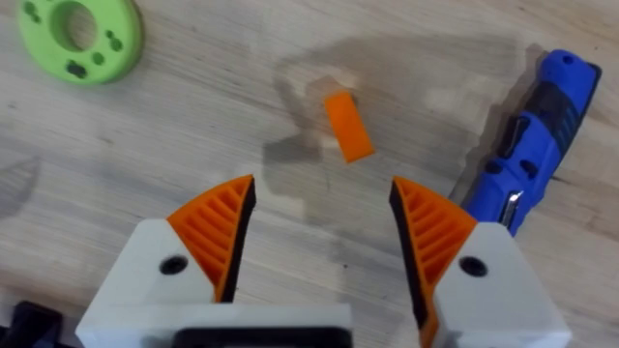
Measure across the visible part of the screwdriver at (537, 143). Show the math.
Actual size ≈ 4.9 cm
Opposite edges: (506, 126), (563, 157)
Apparent size = √((563 − 506)² + (157 − 126)²) = 65 px
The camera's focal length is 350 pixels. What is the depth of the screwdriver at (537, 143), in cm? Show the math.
Depth = focal length × actual size ÷ apparent size = 350 × 4.9 ÷ 65 = 26.4 cm
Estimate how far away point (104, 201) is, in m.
0.332
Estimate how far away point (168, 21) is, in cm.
28.6
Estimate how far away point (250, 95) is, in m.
0.302
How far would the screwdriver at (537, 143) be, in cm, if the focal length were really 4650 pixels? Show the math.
Depth = focal length × actual size ÷ apparent size = 4650 × 4.9 ÷ 65 = 350.5 cm
